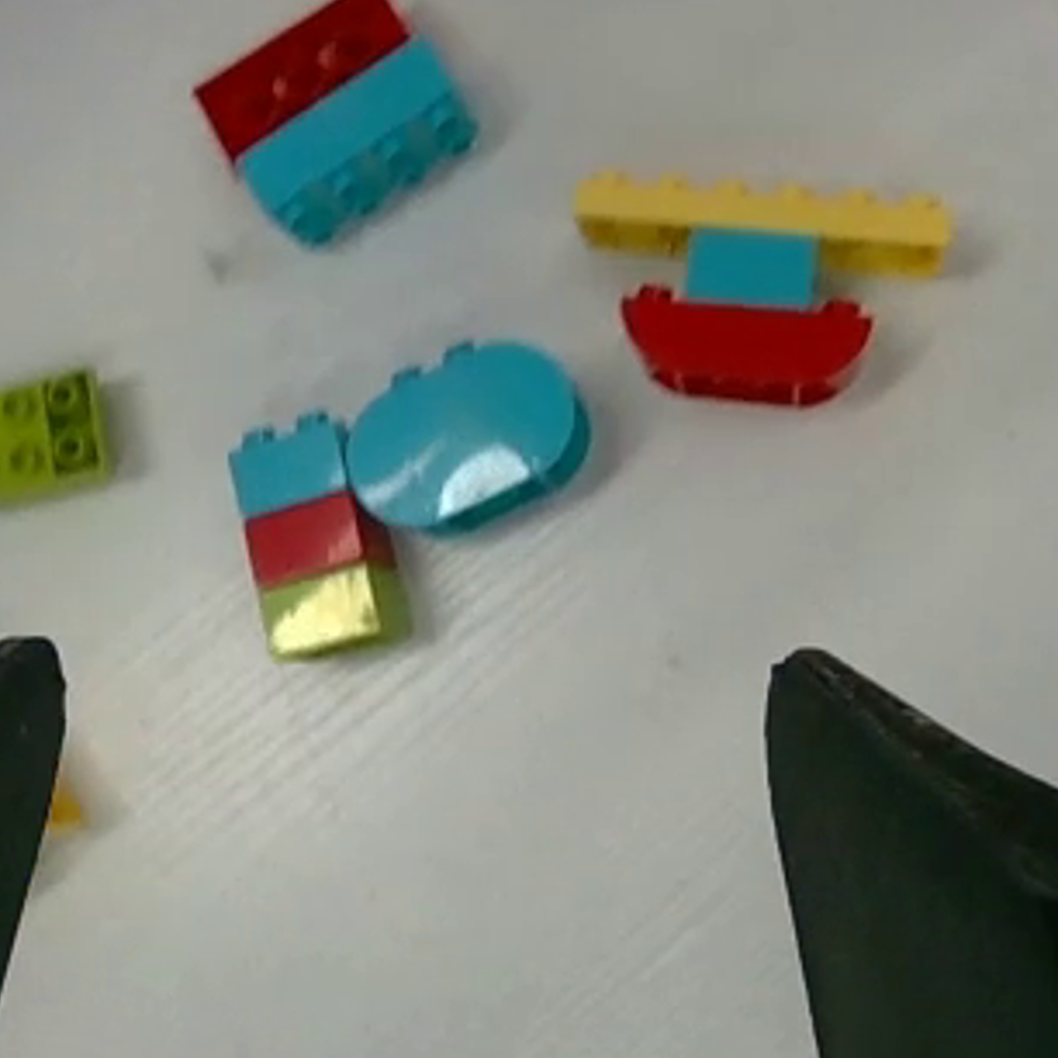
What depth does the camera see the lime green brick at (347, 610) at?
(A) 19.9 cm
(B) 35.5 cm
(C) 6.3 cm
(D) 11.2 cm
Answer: B
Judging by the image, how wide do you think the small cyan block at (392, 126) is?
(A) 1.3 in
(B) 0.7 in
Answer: A
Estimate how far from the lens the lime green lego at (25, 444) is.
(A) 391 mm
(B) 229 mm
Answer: A
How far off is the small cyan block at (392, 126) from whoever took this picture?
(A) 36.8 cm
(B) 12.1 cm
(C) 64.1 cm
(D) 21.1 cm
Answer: A
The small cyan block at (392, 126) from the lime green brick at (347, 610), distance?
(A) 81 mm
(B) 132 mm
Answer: B
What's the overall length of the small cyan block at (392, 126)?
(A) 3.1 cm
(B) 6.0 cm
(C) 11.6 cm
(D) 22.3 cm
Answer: B
